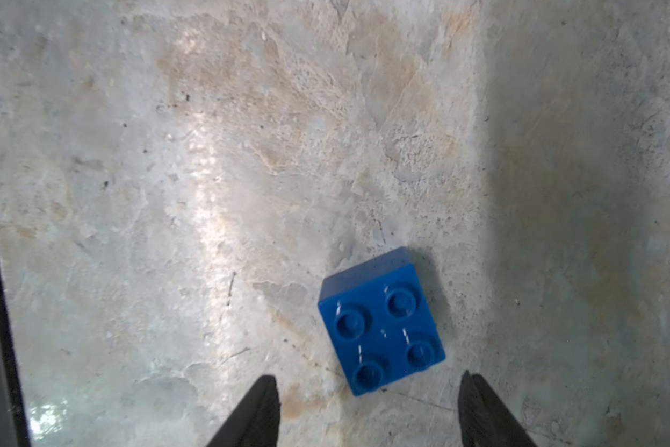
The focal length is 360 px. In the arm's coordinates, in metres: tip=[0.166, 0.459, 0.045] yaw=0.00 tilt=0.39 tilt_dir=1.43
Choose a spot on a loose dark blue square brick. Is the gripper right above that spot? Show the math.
Loose dark blue square brick: at (380, 322)
Going straight down, the gripper lands at: (357, 361)
Gap right in the picture ≈ 0.007 m
Gap up in the picture ≈ 0.012 m
Picture right, in the arm's axes = (cos(yaw), sin(yaw)) = (cos(0.00), sin(0.00)) = (1.000, 0.000)
Picture up, in the arm's axes = (-sin(yaw), cos(yaw)) = (0.000, 1.000)
Move = gap right × picture right + gap up × picture up = 0.007 × (1.000, 0.000) + 0.012 × (0.000, 1.000) = (0.007, 0.012) m
Goal = tip + move = (0.166, 0.459) + (0.007, 0.012) = (0.173, 0.471) m
Distance to move = √(0.007² + 0.012²) = 0.014 m
Lined up (within 0.02 m)? 0.014 < 0.02, so yes
